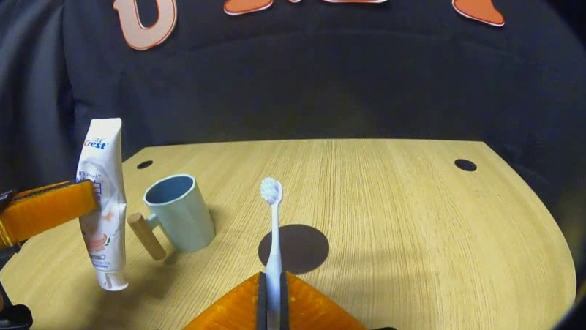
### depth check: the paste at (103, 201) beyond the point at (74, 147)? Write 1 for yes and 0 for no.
0

